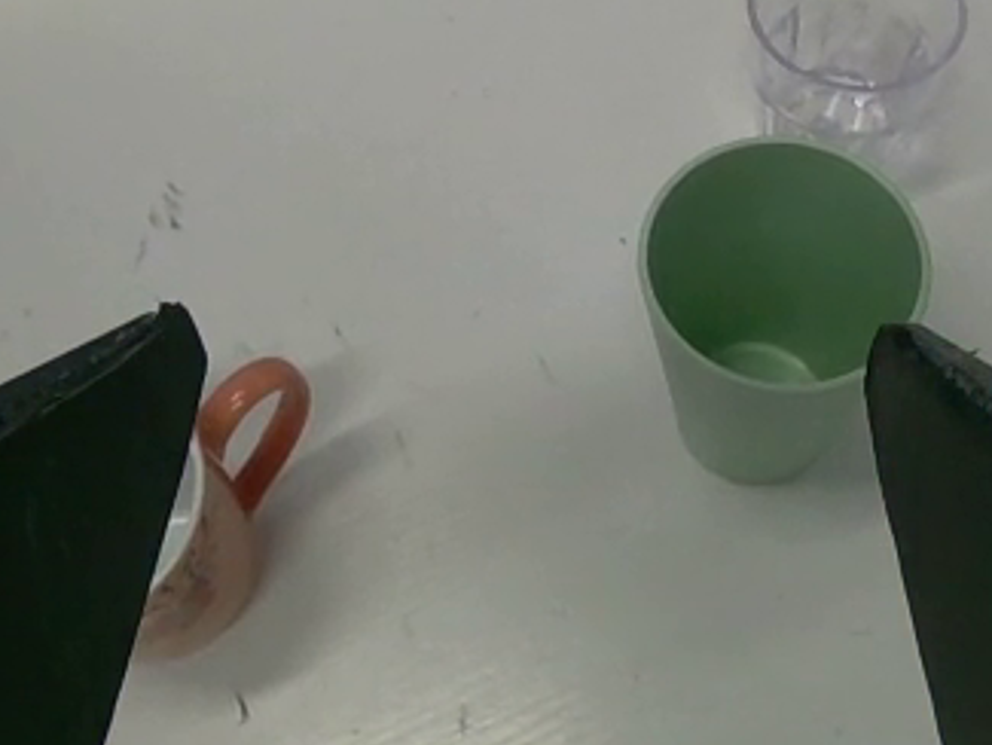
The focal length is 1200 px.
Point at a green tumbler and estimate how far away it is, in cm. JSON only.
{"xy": [779, 245], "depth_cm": 42.1}
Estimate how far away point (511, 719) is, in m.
0.415
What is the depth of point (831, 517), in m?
0.445
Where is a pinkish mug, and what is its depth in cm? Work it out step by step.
Position in the image: (209, 557)
Endpoints: (179, 654), (270, 359)
Span in the image = sqrt((270 - 179)^2 + (654 - 359)^2) = 309 px
Physical span: about 10.5 cm
Distance = focal length * physical span / span in the image = 1200 * 10.5 / 309 = 40.8 cm
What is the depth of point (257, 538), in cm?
45.3
